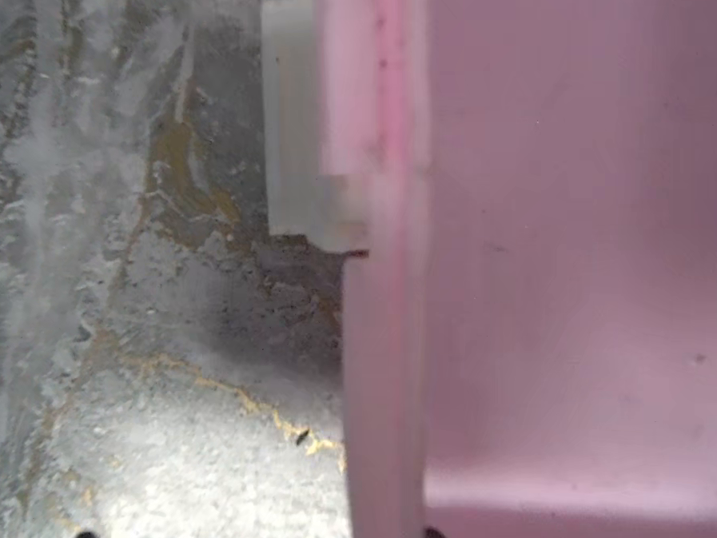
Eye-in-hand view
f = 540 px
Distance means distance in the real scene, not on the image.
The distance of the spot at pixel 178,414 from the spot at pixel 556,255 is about 9.9 cm.
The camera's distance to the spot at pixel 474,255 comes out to 13.2 cm.
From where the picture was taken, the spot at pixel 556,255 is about 13.2 cm away.
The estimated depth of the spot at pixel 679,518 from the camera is 13.9 cm.
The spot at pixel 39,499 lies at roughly 13.5 cm from the camera.
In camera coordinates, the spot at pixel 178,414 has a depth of 13.5 cm.
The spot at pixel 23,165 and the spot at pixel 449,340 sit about 11.5 cm from each other.
